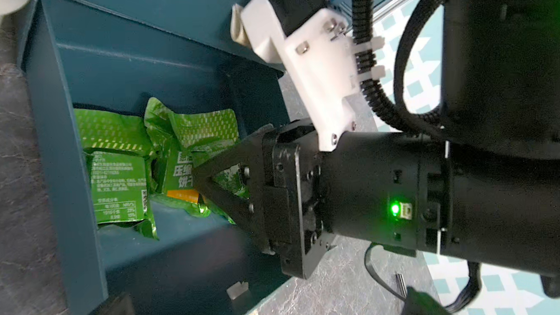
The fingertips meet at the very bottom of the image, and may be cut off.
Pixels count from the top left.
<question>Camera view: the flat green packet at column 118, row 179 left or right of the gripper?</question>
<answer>Left, judging by the image.</answer>
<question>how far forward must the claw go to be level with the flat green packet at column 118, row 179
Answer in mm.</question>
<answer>90 millimeters along the approach axis.</answer>
